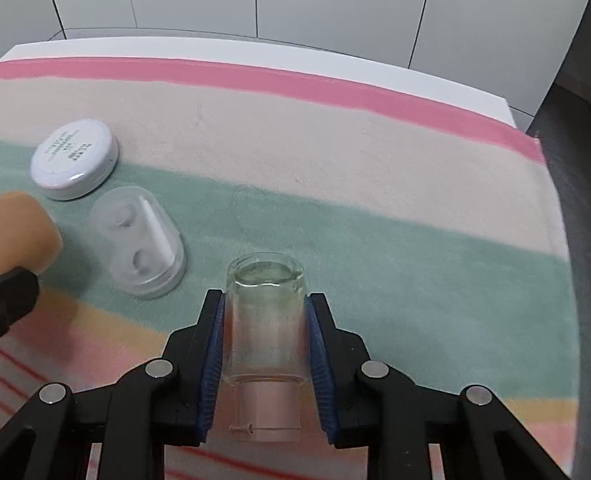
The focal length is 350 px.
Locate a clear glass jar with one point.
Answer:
(266, 338)

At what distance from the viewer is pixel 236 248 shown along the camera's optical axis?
16.4 cm

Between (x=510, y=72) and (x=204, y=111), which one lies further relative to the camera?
(x=510, y=72)

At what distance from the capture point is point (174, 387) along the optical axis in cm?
7.5

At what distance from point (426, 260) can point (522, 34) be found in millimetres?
935

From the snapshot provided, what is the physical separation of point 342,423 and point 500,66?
106.4 cm

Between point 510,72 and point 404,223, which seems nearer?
point 404,223

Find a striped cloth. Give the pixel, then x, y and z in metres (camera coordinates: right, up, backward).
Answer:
(317,127), at (0.014, 0.069, -0.210)

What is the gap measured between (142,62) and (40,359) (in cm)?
23.7

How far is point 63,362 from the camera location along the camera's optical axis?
12.7cm

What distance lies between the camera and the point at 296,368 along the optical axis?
0.327ft

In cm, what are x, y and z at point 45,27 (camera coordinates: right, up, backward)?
(-99.5, 84.8, -96.0)

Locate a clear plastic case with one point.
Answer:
(140, 241)

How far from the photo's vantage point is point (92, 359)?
0.130m

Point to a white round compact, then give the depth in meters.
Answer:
[75, 158], 0.167 meters

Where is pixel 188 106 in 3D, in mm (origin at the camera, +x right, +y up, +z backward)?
(-70, 89, -215)

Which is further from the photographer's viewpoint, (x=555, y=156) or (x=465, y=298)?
(x=555, y=156)

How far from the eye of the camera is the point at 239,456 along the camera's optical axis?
11.7 cm

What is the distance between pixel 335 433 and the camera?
2.71 inches

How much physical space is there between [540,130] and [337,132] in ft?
3.882

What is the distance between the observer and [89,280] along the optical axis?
0.149 metres
